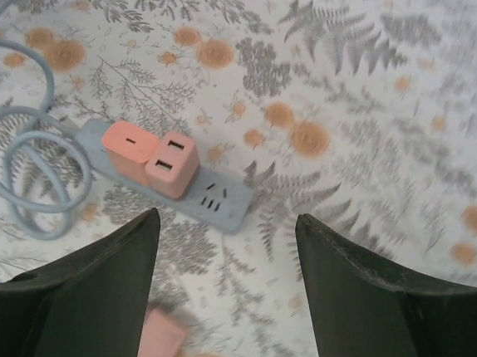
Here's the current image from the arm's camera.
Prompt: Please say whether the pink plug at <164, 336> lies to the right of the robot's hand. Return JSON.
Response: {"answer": false}

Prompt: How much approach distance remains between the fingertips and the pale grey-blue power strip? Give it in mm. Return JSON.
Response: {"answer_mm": 85}

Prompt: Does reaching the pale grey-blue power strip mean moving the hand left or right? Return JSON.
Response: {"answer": "left"}

